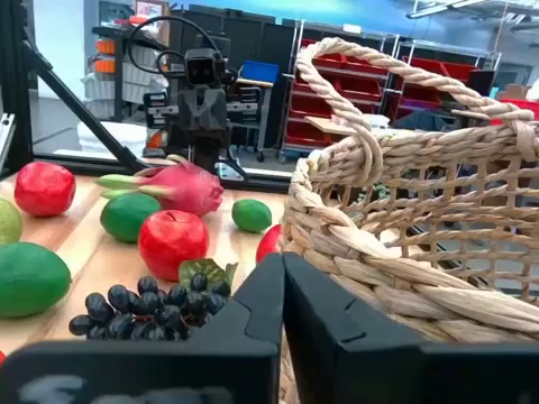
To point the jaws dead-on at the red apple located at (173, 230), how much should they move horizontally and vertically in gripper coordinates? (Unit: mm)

Left 88 millimeters, down 110 millimeters.

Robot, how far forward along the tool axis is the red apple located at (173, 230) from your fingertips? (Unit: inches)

10.3 inches.

